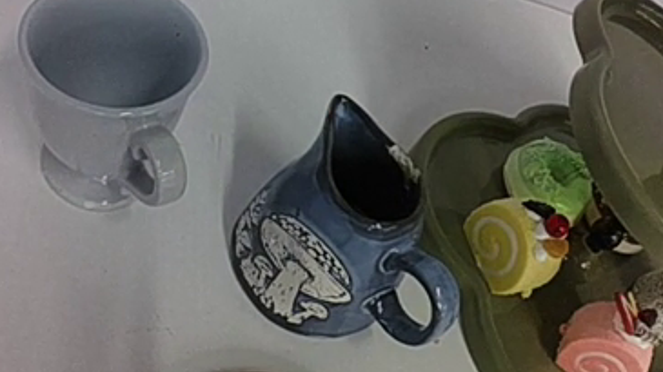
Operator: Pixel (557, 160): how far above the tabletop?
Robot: 3.5 centimetres
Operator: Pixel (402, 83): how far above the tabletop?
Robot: 0.0 centimetres
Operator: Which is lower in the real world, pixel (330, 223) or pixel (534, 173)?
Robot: pixel (534, 173)
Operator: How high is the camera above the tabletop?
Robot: 29.1 centimetres
